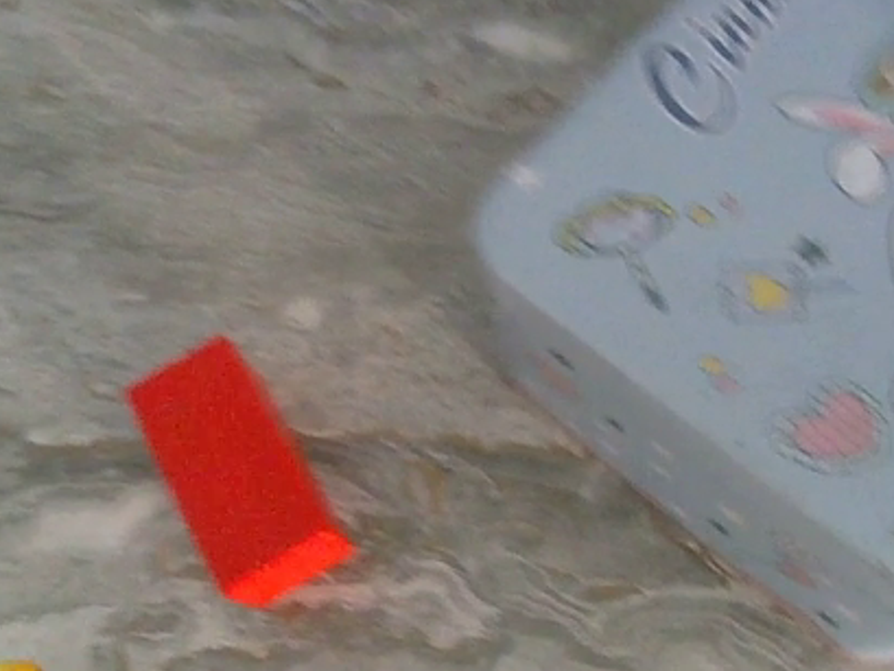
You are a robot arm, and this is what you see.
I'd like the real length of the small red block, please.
around 0.064m
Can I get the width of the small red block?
around 0.032m
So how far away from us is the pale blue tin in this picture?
around 0.161m
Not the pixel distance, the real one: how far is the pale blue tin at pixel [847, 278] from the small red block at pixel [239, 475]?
around 0.138m
